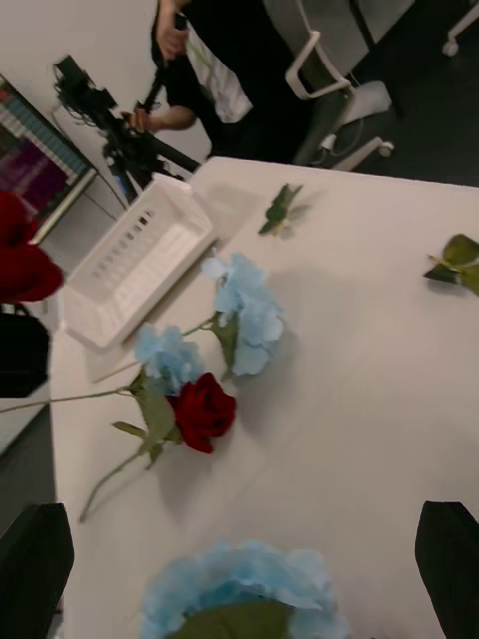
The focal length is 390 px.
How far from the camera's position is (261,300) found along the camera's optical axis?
45.9 centimetres

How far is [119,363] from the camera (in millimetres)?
764

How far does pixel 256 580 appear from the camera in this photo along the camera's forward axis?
0.279 metres

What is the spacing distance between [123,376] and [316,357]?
409 millimetres

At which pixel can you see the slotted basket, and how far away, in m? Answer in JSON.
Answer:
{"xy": [135, 264], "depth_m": 0.976}

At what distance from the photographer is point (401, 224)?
1.609 feet

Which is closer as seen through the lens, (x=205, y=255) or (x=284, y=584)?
(x=284, y=584)

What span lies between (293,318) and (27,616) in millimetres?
463

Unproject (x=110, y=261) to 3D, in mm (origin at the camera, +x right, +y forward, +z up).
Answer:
(-301, 952, 145)

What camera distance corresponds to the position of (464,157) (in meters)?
1.456

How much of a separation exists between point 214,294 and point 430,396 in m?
0.414

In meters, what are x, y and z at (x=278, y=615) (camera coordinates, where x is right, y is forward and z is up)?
(0.032, 0.280, -0.213)

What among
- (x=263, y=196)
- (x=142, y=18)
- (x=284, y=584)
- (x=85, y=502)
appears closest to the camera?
(x=284, y=584)

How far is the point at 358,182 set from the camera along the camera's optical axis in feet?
1.961

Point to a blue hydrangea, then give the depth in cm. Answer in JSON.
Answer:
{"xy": [245, 595], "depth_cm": 28.5}

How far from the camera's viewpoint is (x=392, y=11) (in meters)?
2.389

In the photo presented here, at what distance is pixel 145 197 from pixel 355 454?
0.771 meters

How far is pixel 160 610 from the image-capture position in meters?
0.295

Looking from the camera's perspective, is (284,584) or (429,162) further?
(429,162)
